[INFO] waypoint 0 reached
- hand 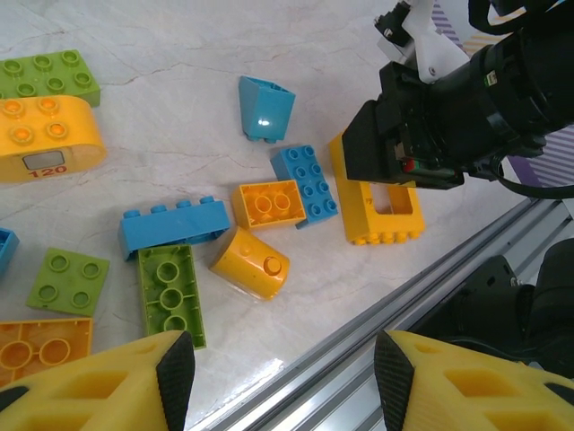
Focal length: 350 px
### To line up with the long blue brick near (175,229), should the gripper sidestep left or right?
left

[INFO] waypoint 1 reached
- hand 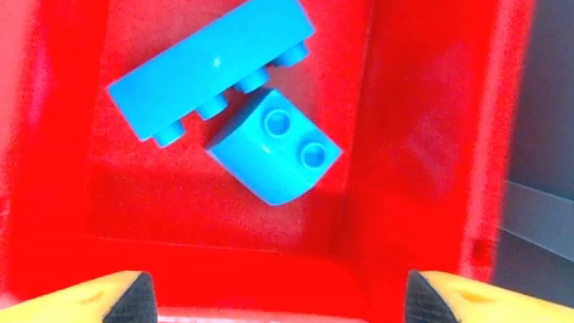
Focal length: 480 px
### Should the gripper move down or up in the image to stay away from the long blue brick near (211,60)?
down

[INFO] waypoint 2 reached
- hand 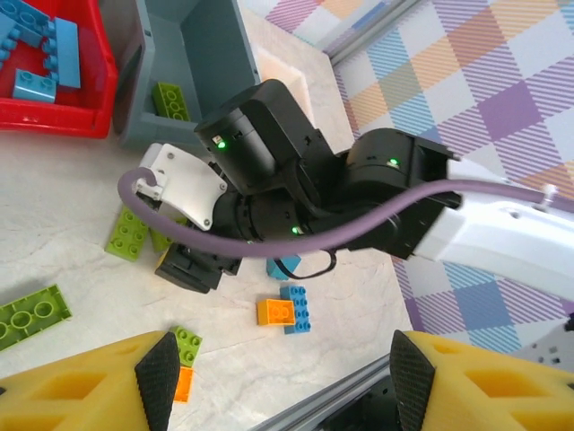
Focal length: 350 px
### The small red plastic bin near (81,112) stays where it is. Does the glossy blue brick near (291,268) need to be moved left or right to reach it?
left

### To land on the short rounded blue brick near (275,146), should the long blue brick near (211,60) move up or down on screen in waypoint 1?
down

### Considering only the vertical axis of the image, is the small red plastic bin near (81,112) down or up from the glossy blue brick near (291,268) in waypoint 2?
up

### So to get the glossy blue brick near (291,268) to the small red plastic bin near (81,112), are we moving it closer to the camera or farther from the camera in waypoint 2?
closer

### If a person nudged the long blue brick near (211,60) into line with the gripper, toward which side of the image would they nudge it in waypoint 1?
right

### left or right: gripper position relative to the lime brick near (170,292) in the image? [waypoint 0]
right

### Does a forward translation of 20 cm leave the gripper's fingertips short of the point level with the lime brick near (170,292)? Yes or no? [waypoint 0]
no

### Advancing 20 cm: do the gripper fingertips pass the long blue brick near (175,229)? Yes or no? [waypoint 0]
yes

